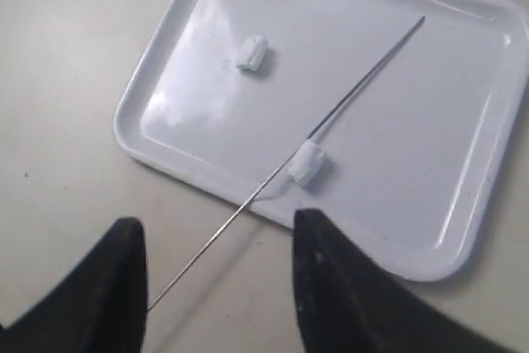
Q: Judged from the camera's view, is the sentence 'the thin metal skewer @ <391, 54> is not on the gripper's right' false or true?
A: False.
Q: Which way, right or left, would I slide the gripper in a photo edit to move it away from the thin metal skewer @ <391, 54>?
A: Left.
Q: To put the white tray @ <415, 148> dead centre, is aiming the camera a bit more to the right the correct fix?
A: Yes.
